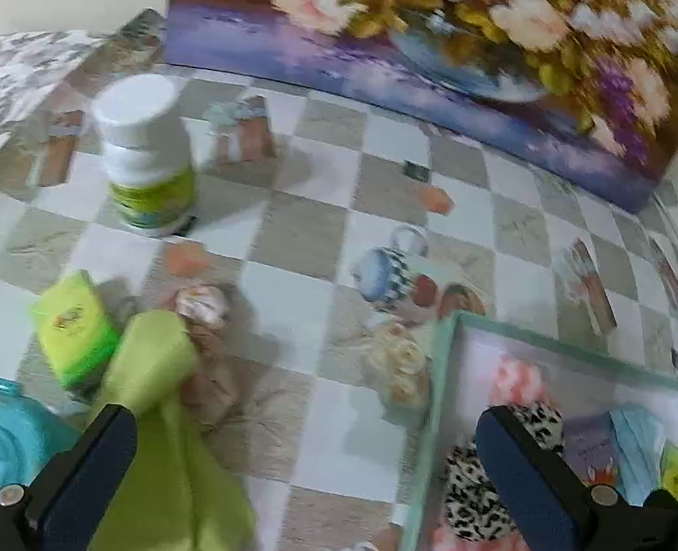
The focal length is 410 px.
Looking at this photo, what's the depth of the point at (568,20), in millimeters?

292

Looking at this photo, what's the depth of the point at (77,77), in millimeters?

311

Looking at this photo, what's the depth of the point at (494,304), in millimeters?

295

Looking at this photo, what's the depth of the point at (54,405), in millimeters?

192

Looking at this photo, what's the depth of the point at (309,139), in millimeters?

347

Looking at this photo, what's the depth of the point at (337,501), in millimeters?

205

